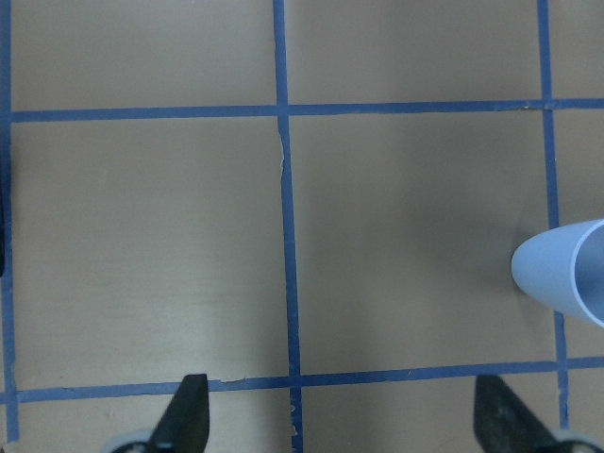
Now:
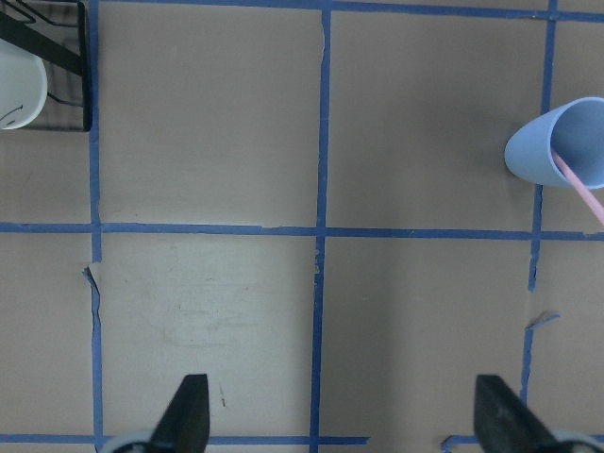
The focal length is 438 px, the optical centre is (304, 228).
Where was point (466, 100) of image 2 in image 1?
[458, 208]
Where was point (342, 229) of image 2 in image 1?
[321, 376]
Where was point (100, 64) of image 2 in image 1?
[14, 197]
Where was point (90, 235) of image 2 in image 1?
[4, 407]
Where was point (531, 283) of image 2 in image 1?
[563, 425]
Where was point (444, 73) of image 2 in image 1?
[428, 178]
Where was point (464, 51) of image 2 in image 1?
[450, 151]
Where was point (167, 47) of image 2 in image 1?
[95, 171]
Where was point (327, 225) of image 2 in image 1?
[303, 372]
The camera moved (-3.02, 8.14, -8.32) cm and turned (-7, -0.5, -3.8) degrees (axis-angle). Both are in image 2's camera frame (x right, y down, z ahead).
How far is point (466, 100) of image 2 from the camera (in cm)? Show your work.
In image 1: (458, 208)
Lens distortion: small
Corrected for the turn = (458, 208) rotated by (7, 0.5, 3.8) degrees = (467, 164)
Parallax in y = 164 − 100 = 64 px
Pixels from centre = 164 − 228 = -64 px
Depth = (focal length × move down − pixels from centre × move ahead) / parallax = (438 × 8.14 − (-64) × (-8.32)) / 64 = (3565.32 − 532.48) / 64 = 3032.84 / 64 = 47.4 cm
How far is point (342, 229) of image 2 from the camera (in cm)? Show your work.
In image 1: (321, 376)
Lens distortion: small
Corrected for the turn = (321, 376) rotated by (7, 0.5, 3.8) degrees = (316, 319)
Parallax in y = 319 − 229 = 90 px
Pixels from centre = 319 − 228 = 91 px
Depth = (focal length × move down − pixels from centre × move ahead) / parallax = (438 × 8.14 − 91 × (-8.32)) / 90 = (3565.32 − (-757.12)) / 90 = 4322.44 / 90 = 48.0 cm
